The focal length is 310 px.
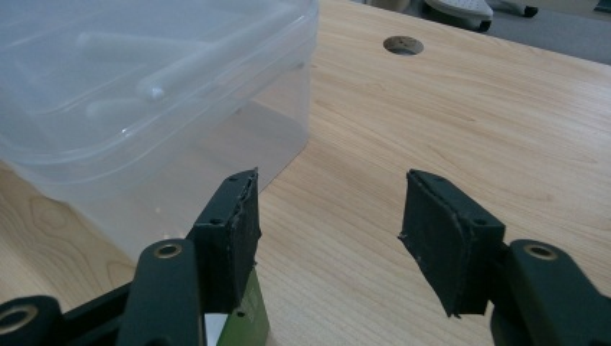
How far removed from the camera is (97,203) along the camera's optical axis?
0.137m

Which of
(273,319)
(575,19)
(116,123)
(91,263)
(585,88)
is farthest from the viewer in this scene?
(575,19)

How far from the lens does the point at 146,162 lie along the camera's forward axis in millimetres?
134

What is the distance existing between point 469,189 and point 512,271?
0.197 metres

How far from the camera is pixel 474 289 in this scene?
2.82 inches

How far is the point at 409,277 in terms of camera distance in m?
0.198

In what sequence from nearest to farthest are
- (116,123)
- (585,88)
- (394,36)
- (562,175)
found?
(116,123)
(562,175)
(585,88)
(394,36)

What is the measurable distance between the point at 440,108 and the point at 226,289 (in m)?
0.293

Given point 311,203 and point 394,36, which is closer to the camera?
point 311,203

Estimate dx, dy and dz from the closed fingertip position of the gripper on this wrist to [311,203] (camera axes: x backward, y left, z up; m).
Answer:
(-0.123, 0.003, -0.017)

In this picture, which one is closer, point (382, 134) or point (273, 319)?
point (273, 319)

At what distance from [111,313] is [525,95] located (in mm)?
385

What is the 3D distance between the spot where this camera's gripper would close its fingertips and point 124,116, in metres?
0.089

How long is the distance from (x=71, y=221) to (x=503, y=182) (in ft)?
1.084

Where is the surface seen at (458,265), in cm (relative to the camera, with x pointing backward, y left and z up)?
(-7.2, -3.6, -2.1)

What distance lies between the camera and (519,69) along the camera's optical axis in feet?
1.153

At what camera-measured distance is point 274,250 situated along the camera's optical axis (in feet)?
0.694

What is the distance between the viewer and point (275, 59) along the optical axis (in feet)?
0.583

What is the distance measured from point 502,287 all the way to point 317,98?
10.82 inches

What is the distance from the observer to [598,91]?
0.323 metres

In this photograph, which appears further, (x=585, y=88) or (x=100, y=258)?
(x=585, y=88)

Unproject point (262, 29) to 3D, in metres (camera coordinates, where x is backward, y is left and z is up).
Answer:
(-0.168, 0.022, 0.077)

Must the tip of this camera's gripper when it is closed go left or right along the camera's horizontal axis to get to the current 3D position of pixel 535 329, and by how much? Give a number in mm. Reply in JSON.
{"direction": "right", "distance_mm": 30}

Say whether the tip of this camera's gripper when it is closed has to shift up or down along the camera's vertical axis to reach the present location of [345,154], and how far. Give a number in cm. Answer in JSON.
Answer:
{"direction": "up", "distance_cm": 2.2}

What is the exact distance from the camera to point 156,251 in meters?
0.068

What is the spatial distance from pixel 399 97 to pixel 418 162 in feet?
0.295

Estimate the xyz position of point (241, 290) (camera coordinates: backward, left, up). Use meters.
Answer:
(-0.079, 0.016, -0.030)
